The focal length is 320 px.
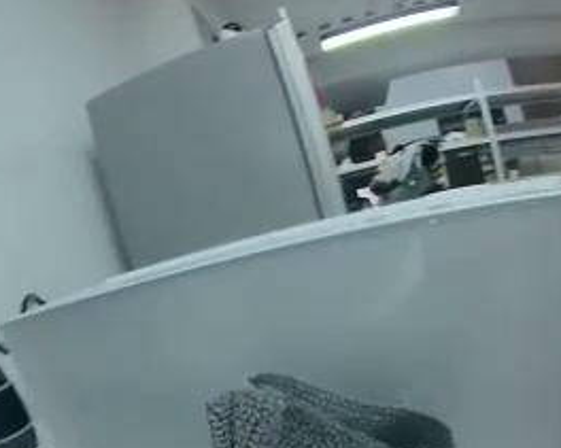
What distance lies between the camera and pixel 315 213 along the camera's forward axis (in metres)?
0.861

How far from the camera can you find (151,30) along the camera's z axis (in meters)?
1.626

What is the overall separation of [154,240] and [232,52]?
568mm

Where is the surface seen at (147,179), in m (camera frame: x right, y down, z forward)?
(-0.370, -0.139, 0.895)

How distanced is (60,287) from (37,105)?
588mm

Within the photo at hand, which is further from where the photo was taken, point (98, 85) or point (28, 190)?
point (98, 85)

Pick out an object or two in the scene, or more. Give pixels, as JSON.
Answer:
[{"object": "microwave", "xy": [457, 308]}, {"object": "grey knitted cloth", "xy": [307, 432]}]

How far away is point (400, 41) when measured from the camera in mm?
3888

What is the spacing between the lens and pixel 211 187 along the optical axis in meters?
0.884

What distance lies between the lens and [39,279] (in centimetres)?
70.4

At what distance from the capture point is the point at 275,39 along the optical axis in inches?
34.04

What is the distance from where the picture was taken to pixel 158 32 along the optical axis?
5.319 feet

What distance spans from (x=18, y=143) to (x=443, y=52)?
14.853ft

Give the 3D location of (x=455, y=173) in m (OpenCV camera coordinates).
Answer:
(1.723, -0.562, 3.172)

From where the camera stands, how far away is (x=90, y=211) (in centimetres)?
96.1

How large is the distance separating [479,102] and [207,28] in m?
3.039
